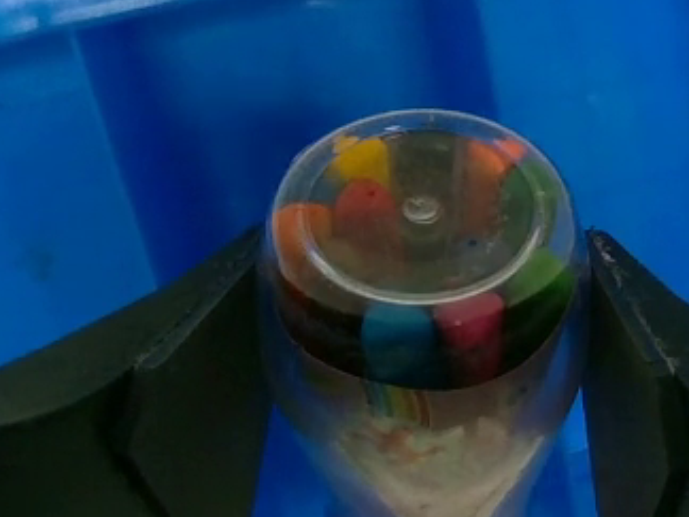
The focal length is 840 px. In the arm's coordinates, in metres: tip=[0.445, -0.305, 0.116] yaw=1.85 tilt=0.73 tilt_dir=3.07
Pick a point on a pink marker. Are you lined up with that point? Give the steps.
Pink marker: pixel (468, 324)
Going straight down, the gripper lands at: (430, 246)
Gap right in the picture ≈ -0.004 m
Gap up in the picture ≈ 0.001 m
Picture right, in the arm's axes = (cos(yaw), sin(yaw)) = (cos(1.85), sin(1.85)) = (-0.276, 0.961)
Picture up, in the arm's axes = (-sin(yaw), cos(yaw)) = (-0.961, -0.276)
Move = gap right · picture right + gap up · picture up = -0.004 · (-0.276, 0.961) + 0.001 · (-0.961, -0.276) = (0.000, -0.004) m
Target = tip + move = (0.445, -0.305) + (0.000, -0.004) = (0.445, -0.309) m
Length of the move = √(0.000² + (-0.004)²) = 0.004 m
Lined up (within 0.02 m)? 0.004 < 0.02, so yes
